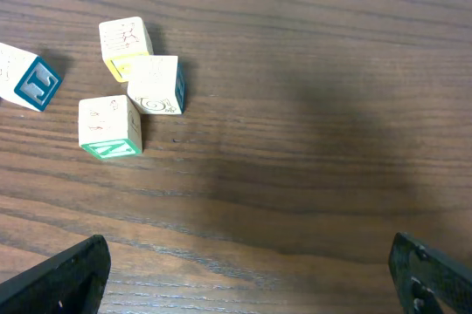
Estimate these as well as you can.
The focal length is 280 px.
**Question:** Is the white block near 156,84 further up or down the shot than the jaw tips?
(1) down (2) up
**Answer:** 2

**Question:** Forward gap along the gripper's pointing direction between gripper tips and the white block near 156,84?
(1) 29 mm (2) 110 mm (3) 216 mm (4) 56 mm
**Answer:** 2

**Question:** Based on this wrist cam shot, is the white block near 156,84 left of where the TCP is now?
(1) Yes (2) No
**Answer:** 1

